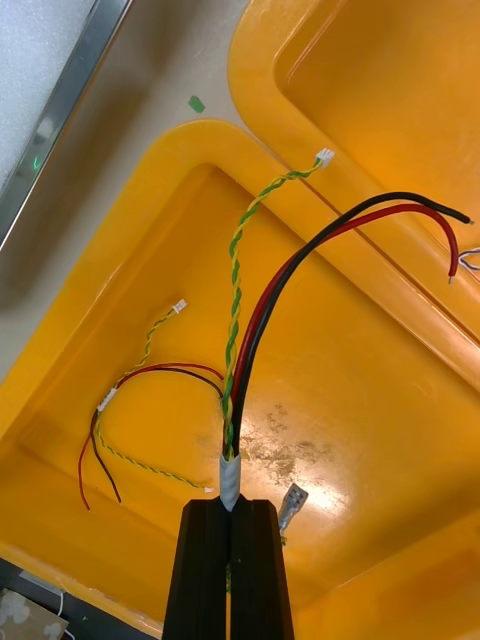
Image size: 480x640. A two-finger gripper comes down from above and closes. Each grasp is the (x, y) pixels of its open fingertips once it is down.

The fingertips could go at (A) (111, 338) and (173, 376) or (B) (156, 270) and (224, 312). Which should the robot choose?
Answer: A

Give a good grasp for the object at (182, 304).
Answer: [[133, 329], [168, 349]]

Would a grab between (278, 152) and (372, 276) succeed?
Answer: Yes

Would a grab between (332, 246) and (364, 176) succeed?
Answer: Yes

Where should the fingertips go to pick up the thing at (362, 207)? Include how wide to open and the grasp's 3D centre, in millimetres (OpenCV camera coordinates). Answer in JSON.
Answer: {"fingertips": [[341, 171], [354, 243]], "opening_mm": 26, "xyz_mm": [40, -39, 136]}

